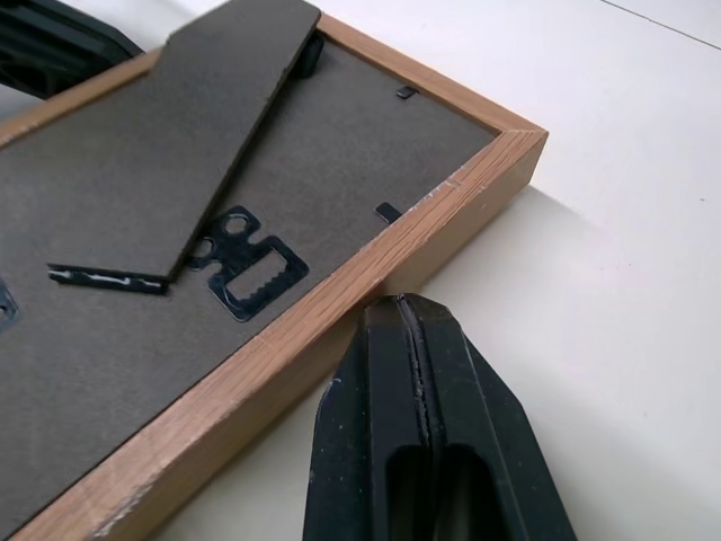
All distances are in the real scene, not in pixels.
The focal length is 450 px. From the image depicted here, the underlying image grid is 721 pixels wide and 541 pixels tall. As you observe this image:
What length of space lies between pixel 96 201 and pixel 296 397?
0.234 ft

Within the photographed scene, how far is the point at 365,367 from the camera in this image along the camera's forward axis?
0.221ft

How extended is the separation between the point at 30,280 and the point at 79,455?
1.80 inches

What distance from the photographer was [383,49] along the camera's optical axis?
0.15 metres

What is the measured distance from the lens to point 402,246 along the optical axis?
0.10m

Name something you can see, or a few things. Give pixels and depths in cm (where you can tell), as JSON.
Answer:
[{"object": "black sawtooth hanger", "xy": [250, 269]}, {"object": "fold-out stand", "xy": [215, 125], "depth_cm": 13.1}]

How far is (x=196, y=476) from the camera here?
0.281 ft

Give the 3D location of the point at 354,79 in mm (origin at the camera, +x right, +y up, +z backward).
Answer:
(0, 63, -147)

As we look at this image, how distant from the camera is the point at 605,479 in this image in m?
0.10

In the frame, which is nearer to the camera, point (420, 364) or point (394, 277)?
point (420, 364)

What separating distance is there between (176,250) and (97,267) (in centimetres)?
1.8

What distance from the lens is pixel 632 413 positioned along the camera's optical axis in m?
0.11

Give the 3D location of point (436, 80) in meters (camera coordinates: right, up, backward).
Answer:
(0.026, 0.060, -0.141)

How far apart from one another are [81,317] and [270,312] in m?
0.04

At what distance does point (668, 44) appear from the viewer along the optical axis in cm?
19.8

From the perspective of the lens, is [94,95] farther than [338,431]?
Yes

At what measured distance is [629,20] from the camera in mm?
208
